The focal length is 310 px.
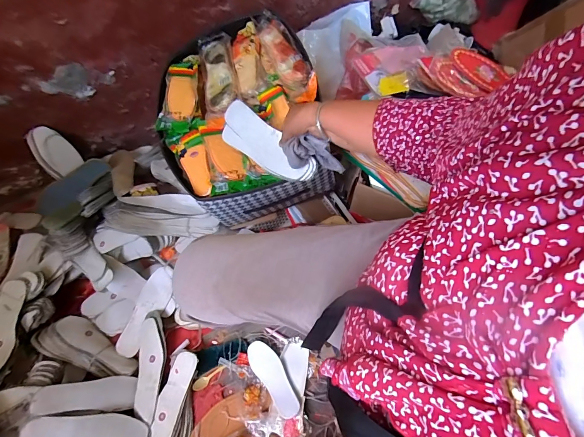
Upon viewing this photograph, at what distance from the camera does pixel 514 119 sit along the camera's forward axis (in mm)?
202

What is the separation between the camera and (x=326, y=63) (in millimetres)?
979

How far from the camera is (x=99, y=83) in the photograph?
2.757 feet

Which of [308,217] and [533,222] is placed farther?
[308,217]

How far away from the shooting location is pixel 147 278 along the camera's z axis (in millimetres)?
817

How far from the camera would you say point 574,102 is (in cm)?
16.8

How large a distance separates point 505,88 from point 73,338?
3.074 ft

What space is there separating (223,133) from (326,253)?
1.272 ft

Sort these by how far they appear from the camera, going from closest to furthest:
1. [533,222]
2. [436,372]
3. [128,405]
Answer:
[533,222] → [436,372] → [128,405]

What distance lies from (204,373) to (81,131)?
30.95 inches

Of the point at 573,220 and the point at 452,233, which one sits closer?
the point at 573,220

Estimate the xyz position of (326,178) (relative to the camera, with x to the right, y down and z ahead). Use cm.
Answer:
(7.5, -8.8, 67.5)

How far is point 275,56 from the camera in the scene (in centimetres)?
69.1

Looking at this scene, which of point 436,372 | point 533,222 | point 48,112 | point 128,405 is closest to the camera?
point 533,222

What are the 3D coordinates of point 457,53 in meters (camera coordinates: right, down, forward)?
(0.300, -0.300, 0.560)

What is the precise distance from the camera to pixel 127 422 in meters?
0.67

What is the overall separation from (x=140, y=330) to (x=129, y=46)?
2.406 ft

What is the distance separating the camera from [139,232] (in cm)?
72.1

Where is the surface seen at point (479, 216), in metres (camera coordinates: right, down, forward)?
(0.122, -0.001, 0.202)

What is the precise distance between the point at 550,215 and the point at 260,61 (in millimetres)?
696

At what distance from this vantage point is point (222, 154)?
0.65m

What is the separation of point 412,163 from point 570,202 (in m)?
0.27
